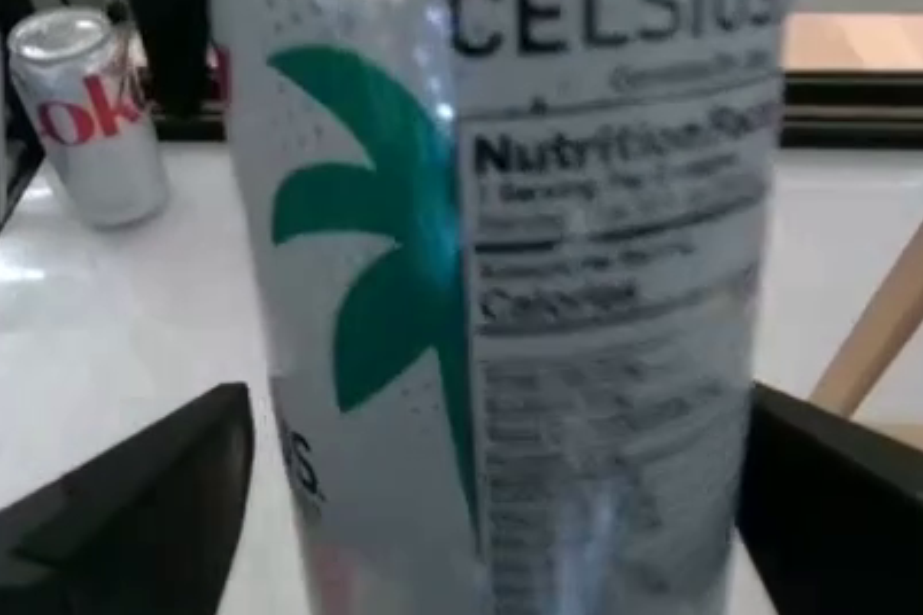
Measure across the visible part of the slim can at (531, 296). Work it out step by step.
Physical size ≈ 5.0 cm
Opposite edges: (265, 296), (754, 296)
Size in pixels = 754 - 265 = 489 px
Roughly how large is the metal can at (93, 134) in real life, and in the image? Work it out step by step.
Physical size ≈ 13.1 cm
Opposite edges: (54, 10), (121, 222)
Size in pixels = √((121 - 54)² + (222 - 10)²) = 222 px
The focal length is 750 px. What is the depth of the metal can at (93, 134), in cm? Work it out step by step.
Depth = focal length · physical size / size in pixels = 750 · 13.1 / 222 = 44.3 cm
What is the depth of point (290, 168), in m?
0.070
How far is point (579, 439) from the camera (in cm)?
7.2
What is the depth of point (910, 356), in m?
0.401
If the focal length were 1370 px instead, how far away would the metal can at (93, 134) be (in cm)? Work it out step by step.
Depth = focal length · physical size / size in pixels = 1370 · 13.1 / 222 = 80.8 cm
